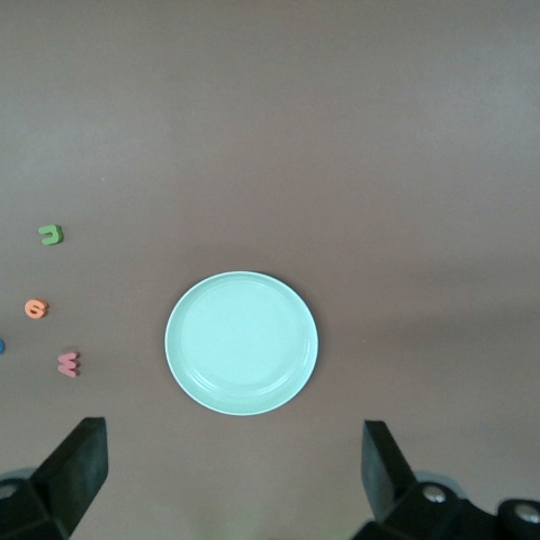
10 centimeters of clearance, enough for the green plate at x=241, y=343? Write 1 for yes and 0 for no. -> 0
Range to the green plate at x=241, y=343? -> It's about 58.5 centimeters away.
